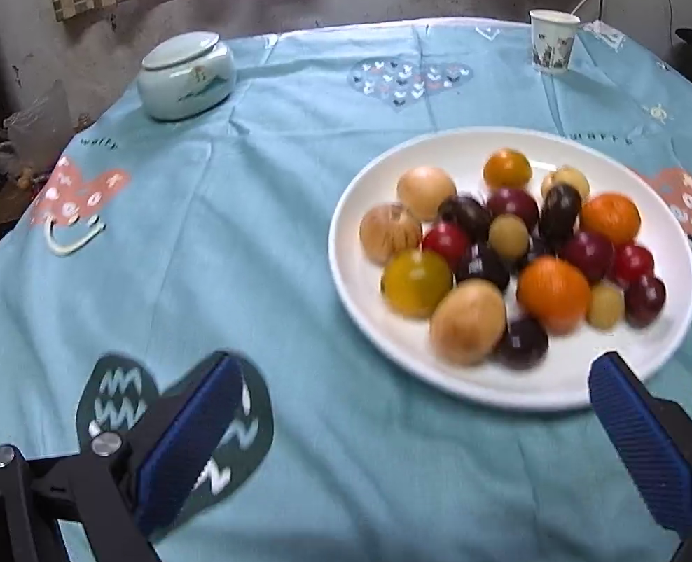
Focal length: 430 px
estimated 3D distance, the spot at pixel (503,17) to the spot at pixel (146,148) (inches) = 41.6
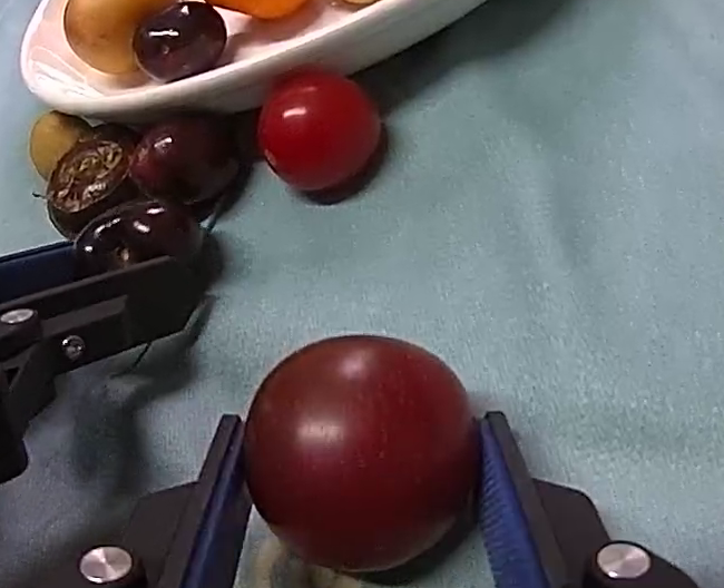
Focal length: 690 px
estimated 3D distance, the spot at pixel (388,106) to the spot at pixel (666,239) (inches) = 3.6
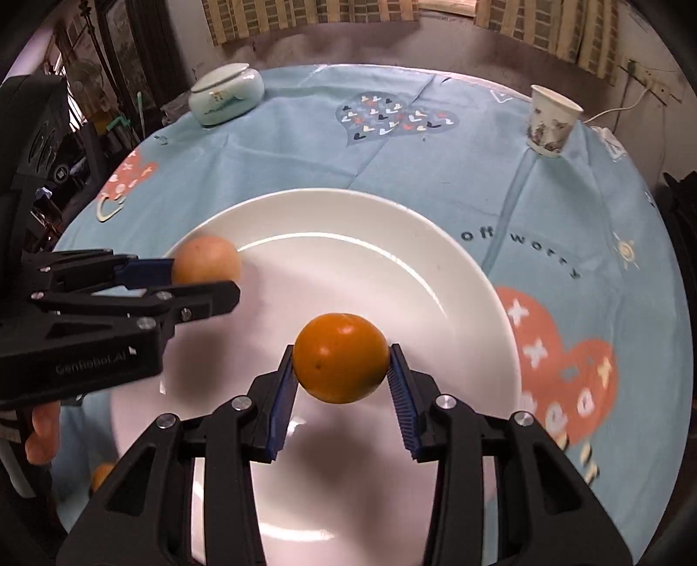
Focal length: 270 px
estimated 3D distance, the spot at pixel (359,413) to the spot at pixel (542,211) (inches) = 9.2
